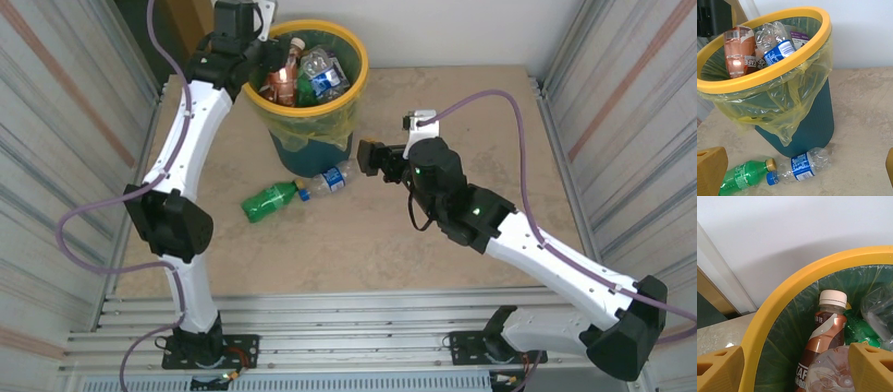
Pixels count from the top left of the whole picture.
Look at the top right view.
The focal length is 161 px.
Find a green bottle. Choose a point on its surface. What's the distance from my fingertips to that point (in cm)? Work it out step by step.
Where the fingertips would meet: pixel (806, 154), depth ≈ 9.4 cm
Green bottle: pixel (743, 177), depth ≈ 37.9 cm
Forward = object depth - fingertip depth = 37.9 - 9.4 = 28.5 cm
Right of the fingertips ≈ -14.8 cm
Down from the fingertips ≈ 15.8 cm
Distance = √(forward² + right² + down²) = √(28.5² + (-14.8)² + 15.8²) = 35.8 cm
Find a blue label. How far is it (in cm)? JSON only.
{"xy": [802, 165], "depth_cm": 36.0}
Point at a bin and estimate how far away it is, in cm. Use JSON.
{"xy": [778, 69], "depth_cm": 20.5}
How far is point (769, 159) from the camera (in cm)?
40.7
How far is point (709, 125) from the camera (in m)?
0.645
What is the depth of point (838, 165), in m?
0.392
